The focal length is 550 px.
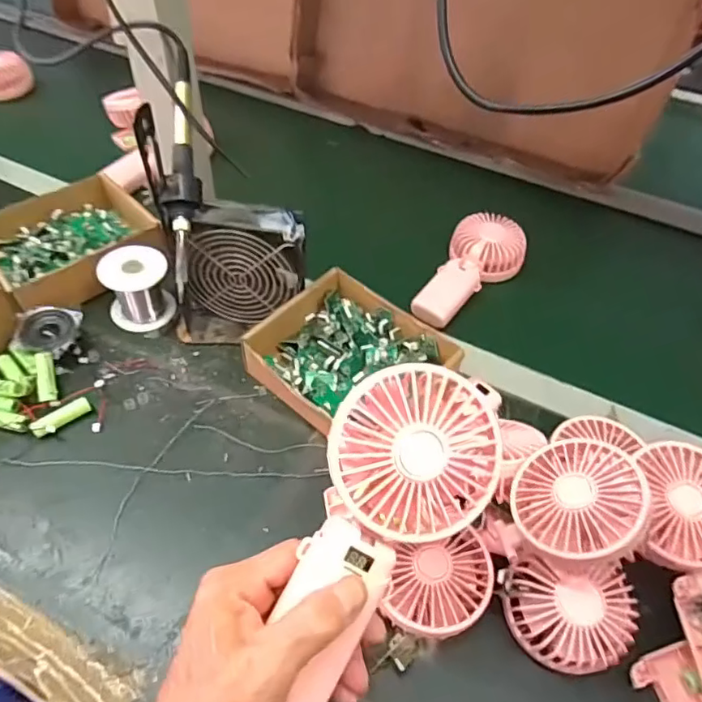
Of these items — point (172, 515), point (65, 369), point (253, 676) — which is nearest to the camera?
point (253, 676)

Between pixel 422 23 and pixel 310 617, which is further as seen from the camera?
pixel 422 23

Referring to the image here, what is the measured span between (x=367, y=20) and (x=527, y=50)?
0.798 ft

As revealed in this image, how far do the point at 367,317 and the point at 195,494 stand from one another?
237 millimetres

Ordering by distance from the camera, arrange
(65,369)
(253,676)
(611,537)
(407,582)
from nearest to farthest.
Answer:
(253,676)
(611,537)
(407,582)
(65,369)

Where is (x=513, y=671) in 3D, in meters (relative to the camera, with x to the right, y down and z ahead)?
(0.117, 0.231, 0.395)

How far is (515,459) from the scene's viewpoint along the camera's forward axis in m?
0.411

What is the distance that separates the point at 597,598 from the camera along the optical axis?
1.237 ft

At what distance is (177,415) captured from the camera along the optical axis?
0.507 m

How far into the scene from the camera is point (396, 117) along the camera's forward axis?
835mm

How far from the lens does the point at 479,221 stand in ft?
2.140

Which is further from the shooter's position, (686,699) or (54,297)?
(54,297)

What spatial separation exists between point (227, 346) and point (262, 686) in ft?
1.224

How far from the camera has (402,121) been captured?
83.5cm

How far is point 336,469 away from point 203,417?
26.9 cm

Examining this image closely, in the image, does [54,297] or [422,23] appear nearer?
[54,297]

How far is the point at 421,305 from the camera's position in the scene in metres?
0.593

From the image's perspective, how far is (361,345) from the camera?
0.553 m

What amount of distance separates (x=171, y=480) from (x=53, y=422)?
0.394 feet

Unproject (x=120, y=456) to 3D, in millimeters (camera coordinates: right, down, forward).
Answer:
(-201, 92, 477)

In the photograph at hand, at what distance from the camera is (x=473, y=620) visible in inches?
14.83

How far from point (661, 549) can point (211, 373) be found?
1.331 feet

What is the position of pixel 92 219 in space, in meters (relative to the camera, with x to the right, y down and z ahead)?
(-0.299, -0.152, 0.632)
